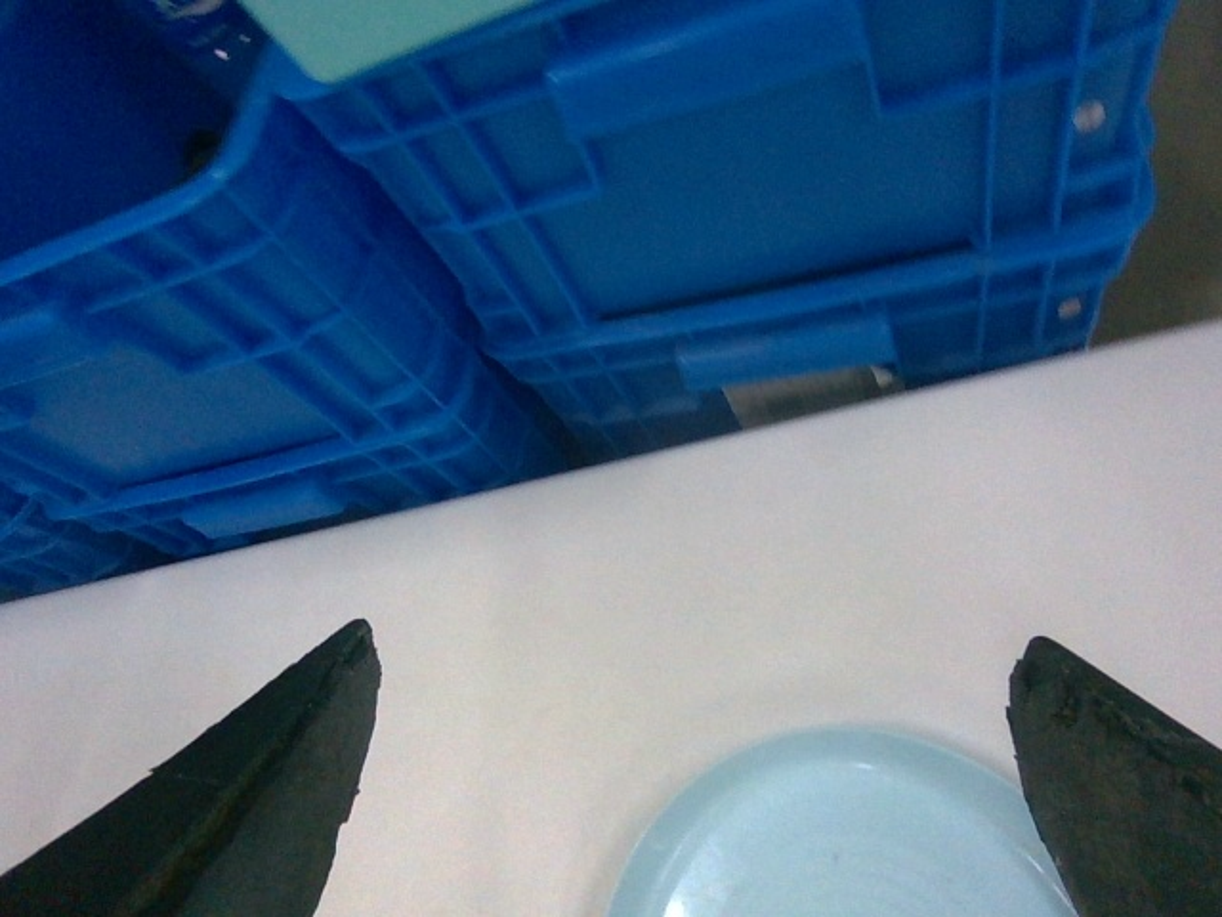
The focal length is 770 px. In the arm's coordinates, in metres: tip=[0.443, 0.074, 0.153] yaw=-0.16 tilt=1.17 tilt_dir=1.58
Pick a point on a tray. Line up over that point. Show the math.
Tray: at (839, 841)
Spot straight below the gripper: (873, 883)
Offset right in the picture ≈ -0.009 m
Offset up in the picture ≈ 0.014 m
Picture right, in the arm's axes = (cos(yaw), sin(yaw)) = (cos(-0.16), sin(-0.16)) = (0.987, -0.159)
Picture up, in the arm's axes = (-sin(yaw), cos(yaw)) = (0.159, 0.987)
Move = offset right × picture right + offset up × picture up = -0.009 × (0.987, -0.159) + 0.014 × (0.159, 0.987) = (-0.007, 0.015) m
Goal = tip + move = (0.443, 0.074) + (-0.007, 0.015) = (0.436, 0.089) m
Length of the move = √((-0.007)² + 0.015²) = 0.017 m
Already lined up (within 0.02 m)? 0.017 < 0.02, so yes
